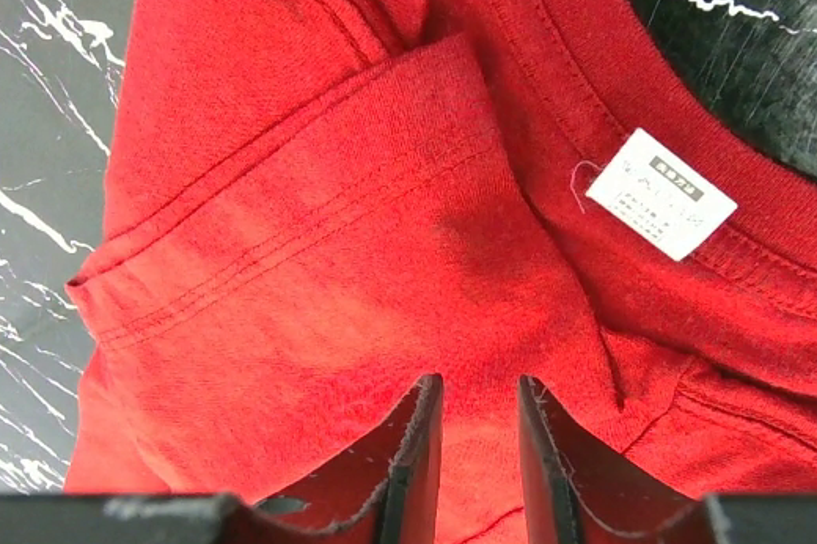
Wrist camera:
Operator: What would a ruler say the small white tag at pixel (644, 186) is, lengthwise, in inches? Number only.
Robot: 1.0
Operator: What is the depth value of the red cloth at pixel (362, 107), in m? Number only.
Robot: 0.137
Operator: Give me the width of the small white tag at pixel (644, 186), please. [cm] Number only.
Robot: 1.8
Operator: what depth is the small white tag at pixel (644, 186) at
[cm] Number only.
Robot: 12.9
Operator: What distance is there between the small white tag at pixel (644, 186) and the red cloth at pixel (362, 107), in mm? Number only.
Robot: 65
